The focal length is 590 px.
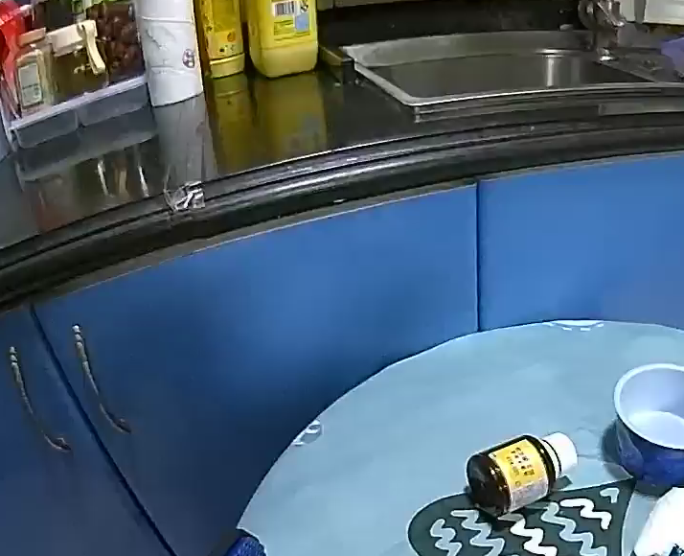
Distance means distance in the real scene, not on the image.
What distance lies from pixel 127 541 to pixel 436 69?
74.5 centimetres

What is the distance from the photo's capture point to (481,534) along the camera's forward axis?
0.35 meters

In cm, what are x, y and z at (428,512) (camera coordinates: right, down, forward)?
(5.4, 15.7, 37.4)

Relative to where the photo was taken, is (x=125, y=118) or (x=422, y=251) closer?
(x=422, y=251)

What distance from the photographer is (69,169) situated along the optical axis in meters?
0.56

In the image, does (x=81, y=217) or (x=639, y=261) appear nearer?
(x=81, y=217)

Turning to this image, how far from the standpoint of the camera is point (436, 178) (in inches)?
18.23

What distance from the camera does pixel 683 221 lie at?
0.54m

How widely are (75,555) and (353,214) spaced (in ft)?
1.51

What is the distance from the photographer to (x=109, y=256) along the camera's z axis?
1.381 ft

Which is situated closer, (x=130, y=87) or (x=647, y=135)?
(x=647, y=135)

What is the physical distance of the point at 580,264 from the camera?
537 millimetres

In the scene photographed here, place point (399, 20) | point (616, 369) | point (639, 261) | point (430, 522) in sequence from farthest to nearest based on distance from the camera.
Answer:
point (399, 20)
point (639, 261)
point (616, 369)
point (430, 522)

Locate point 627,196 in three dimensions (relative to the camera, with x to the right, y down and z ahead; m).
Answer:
(0.263, -0.085, 0.511)

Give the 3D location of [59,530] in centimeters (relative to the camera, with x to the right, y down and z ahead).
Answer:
(-30.9, 23.5, 52.4)

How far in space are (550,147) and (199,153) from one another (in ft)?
0.98

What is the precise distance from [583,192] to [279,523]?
1.241 ft

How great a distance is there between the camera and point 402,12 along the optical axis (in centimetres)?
89.8

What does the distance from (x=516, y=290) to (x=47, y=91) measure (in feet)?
2.13

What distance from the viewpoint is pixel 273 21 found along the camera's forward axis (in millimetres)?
697

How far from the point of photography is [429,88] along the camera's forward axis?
777 millimetres

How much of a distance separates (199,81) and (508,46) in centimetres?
49.3

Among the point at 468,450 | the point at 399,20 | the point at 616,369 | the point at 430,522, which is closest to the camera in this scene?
the point at 430,522
